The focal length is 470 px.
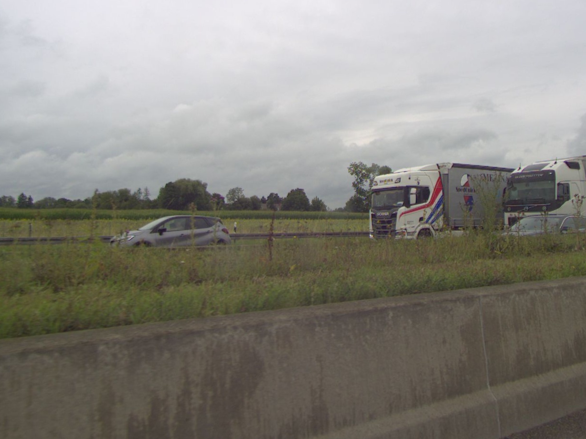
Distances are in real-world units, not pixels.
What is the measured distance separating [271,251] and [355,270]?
1566 millimetres

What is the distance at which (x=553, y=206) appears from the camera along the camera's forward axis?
20.1 meters

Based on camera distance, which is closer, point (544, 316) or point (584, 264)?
point (544, 316)

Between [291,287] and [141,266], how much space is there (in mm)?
1552

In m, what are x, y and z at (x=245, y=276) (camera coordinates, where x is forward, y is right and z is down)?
(3.93, -0.40, 0.45)

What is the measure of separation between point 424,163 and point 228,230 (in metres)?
10.8

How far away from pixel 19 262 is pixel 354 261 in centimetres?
320

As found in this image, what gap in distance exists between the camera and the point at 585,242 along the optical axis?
283 inches

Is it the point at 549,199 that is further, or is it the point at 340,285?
the point at 549,199

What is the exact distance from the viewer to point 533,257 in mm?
5604

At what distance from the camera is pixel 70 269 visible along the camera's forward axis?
3.61m

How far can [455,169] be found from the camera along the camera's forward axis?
892 inches

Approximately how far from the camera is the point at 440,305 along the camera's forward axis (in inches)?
119

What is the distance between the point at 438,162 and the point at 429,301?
67.8 feet

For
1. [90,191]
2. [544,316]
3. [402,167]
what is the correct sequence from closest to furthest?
[544,316] < [90,191] < [402,167]

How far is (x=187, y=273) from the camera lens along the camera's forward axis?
4.03m

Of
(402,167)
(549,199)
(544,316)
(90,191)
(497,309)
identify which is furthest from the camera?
(402,167)

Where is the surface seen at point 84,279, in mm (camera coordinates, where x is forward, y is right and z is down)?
(3740, -1657, 458)

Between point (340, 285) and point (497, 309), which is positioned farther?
point (497, 309)

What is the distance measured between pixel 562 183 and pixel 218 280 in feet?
66.2

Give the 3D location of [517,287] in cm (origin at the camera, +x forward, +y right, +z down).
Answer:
(353, 167, 48)

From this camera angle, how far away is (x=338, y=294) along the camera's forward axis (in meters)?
3.03

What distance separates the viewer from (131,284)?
12.0ft
